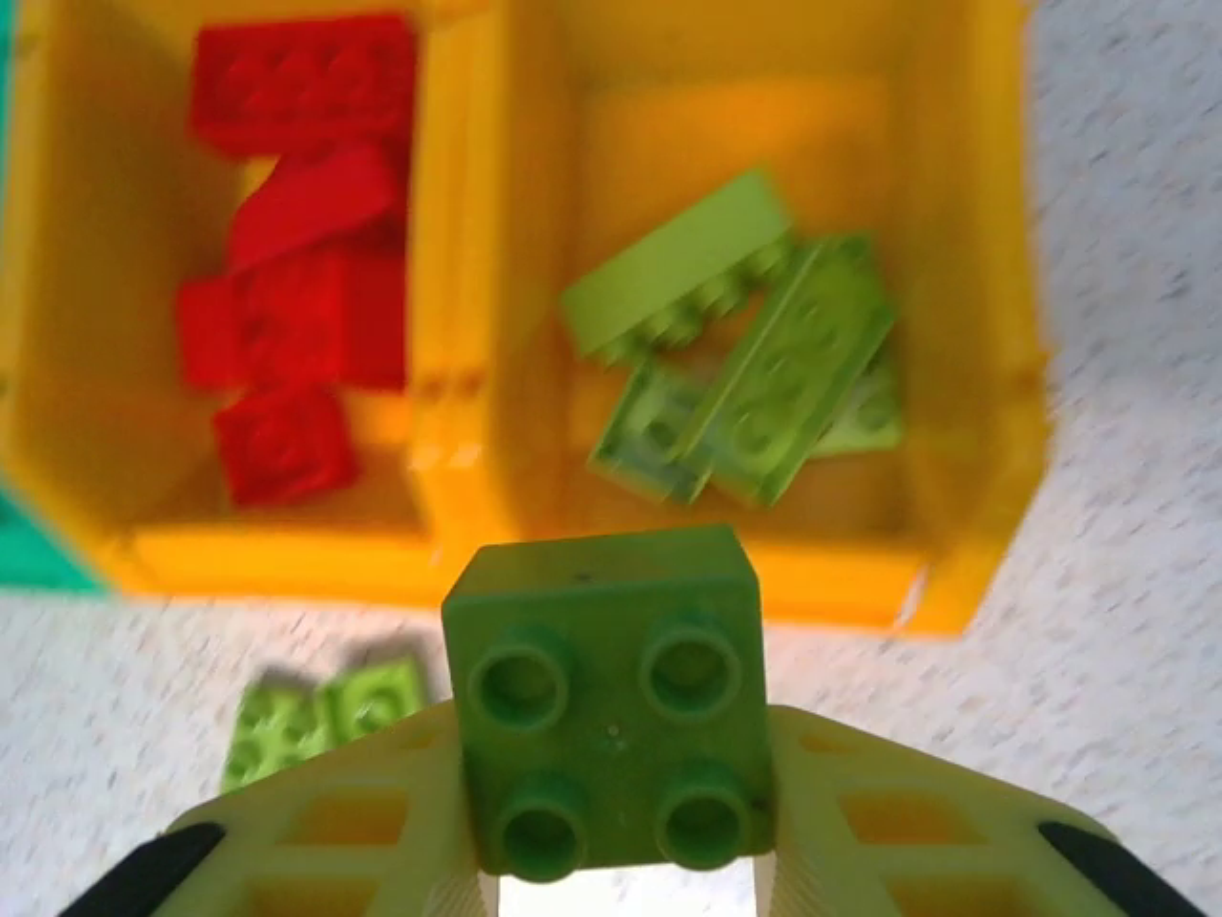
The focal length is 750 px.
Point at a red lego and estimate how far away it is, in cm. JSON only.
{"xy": [281, 440], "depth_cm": 22.6}
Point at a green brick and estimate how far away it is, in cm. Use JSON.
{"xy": [608, 654], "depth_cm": 7.7}
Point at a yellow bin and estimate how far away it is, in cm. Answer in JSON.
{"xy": [579, 119], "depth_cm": 24.1}
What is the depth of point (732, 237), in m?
0.187
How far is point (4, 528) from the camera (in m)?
0.218
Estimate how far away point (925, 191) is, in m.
0.189
